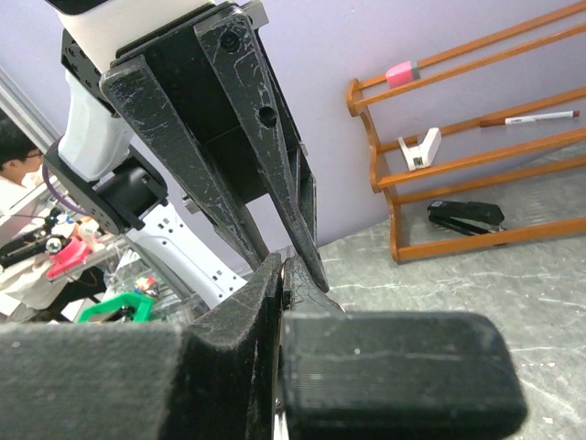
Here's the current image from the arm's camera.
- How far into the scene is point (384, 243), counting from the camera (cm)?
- 74.4cm.
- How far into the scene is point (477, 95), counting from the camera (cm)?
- 67.8cm.
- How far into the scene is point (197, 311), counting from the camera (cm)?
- 84.7cm.
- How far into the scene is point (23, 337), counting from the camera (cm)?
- 3.3cm.
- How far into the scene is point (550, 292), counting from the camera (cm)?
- 51.4cm.
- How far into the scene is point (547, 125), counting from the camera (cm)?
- 56.7cm.
